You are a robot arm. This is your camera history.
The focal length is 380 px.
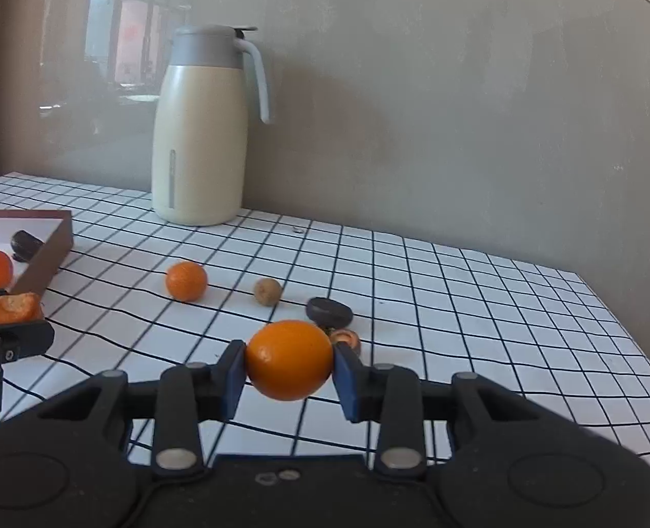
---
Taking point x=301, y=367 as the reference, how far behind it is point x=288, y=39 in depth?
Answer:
14.9 inches
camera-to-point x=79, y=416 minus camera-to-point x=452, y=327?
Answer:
-12.4 inches
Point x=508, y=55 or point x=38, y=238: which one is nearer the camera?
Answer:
point x=38, y=238
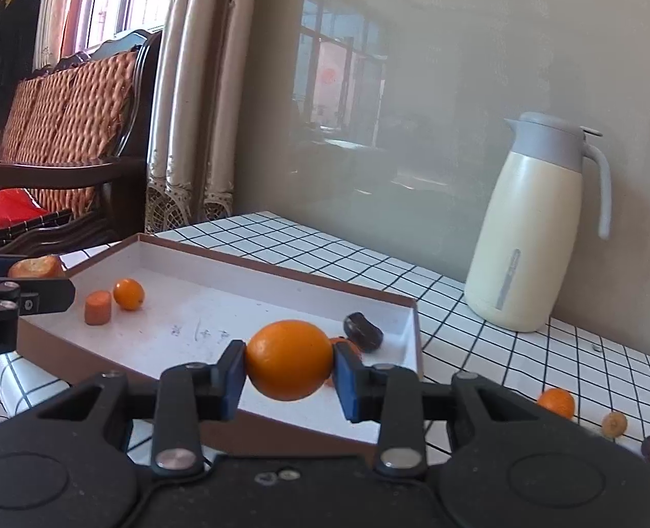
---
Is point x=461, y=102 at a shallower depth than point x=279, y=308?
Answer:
no
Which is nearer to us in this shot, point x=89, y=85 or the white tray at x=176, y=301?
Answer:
the white tray at x=176, y=301
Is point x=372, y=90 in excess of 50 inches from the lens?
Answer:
no
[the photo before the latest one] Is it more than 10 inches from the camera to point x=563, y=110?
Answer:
yes
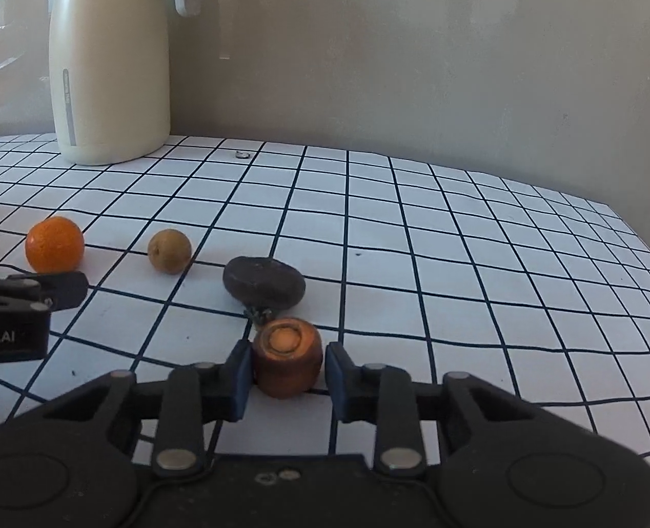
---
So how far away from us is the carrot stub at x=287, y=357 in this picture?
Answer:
5.3 inches
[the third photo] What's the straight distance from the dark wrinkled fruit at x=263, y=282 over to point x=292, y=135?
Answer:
12.0 inches
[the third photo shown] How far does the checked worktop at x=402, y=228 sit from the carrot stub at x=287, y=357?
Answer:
7.5 inches
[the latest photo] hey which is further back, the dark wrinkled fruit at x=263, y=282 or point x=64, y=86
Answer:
point x=64, y=86
